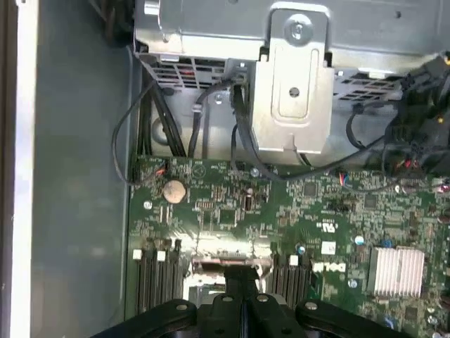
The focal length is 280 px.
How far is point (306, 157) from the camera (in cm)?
26.6
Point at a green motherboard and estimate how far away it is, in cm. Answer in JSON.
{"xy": [228, 215], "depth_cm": 25.5}
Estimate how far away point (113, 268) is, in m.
0.23
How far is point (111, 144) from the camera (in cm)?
20.4
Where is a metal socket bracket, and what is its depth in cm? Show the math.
Position in the image: (292, 89)
Opposite edges: (255, 78), (332, 84)
Size in pixels = √((332 - 255)² + (84 - 78)²) = 77 px
Actual size ≈ 4.8 cm
Depth = focal length · actual size / size in pixels = 280 · 4.8 / 77 = 17.5 cm
